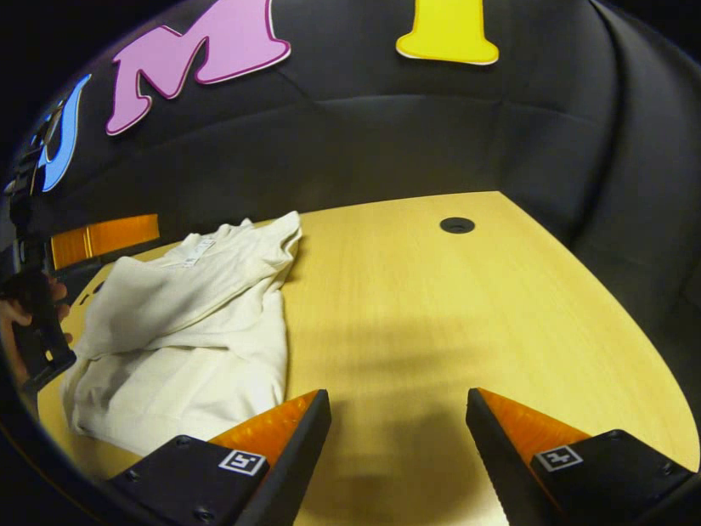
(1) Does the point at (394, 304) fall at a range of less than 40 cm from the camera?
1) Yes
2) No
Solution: 1
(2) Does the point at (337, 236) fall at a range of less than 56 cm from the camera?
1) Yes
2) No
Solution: 1
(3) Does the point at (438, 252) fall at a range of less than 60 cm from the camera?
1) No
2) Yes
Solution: 2
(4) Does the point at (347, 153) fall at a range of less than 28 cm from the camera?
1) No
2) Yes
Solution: 1
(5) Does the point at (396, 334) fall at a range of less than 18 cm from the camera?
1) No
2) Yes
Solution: 1
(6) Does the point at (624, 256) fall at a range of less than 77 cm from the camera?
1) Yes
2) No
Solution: 1
